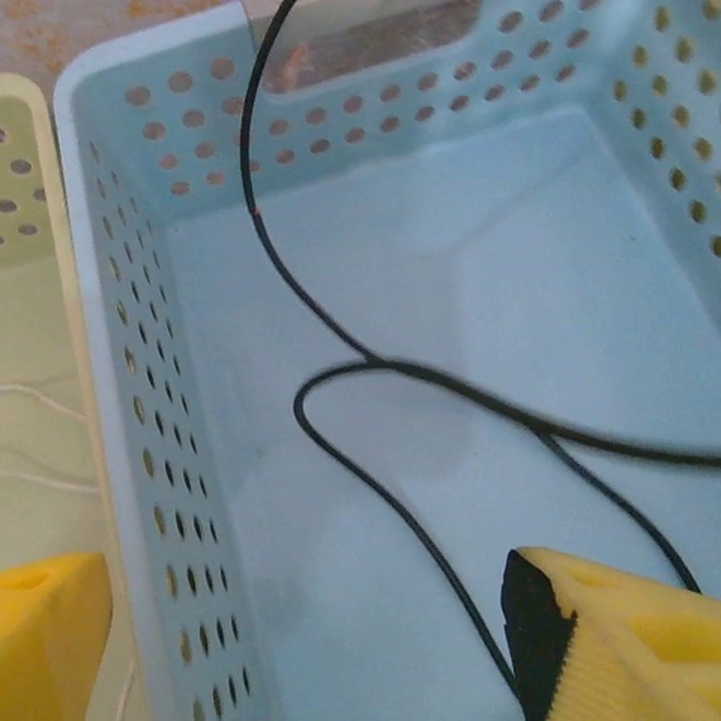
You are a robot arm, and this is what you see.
the basket @ (529, 203) distance along gripper axis: 175 mm
the basket @ (529, 203) side relative to gripper (left/right): right
wrist frame vert delta from the tool axis to the basket @ (529, 203): up 26 mm
